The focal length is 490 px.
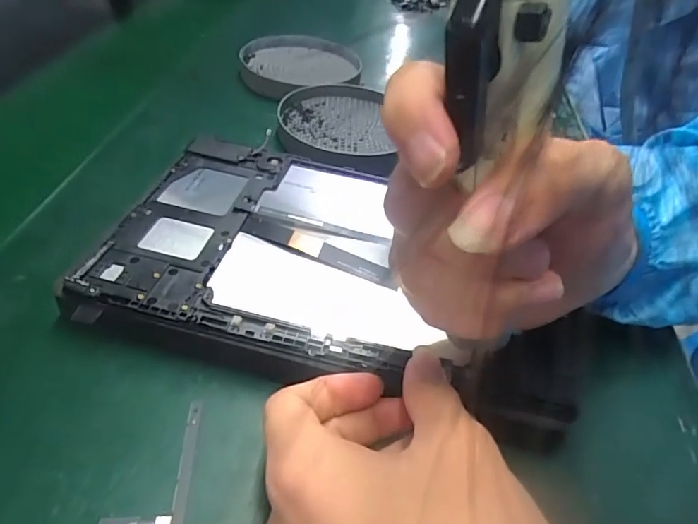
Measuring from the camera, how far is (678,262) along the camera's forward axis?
0.785 feet

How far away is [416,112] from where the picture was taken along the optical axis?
0.434ft

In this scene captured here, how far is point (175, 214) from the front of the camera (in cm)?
28.1

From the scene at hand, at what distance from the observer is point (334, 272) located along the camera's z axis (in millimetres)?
266

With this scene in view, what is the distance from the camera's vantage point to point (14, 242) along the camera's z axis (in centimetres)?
28.6

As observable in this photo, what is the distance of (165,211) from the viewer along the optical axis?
281 millimetres

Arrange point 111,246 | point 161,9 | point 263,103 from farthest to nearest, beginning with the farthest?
point 161,9, point 263,103, point 111,246

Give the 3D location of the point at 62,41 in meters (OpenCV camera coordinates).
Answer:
(-0.378, -0.291, 0.659)

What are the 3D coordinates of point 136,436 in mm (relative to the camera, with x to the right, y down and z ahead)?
(-90, 74, 211)

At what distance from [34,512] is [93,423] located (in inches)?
1.47

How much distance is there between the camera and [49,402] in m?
0.218

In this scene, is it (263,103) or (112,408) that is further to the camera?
(263,103)

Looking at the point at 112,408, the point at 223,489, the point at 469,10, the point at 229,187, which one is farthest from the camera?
the point at 229,187

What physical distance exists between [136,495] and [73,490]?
0.024m

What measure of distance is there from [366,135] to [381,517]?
31.3cm

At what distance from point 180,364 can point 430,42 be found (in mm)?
557

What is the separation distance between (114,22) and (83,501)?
2.357 feet

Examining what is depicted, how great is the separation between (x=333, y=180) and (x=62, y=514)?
0.753 ft

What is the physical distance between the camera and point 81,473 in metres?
0.199

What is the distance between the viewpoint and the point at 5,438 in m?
0.204

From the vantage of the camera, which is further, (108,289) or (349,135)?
(349,135)

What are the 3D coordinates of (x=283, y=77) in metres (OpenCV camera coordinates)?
(-0.062, -0.176, 0.468)

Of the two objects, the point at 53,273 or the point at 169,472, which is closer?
the point at 169,472
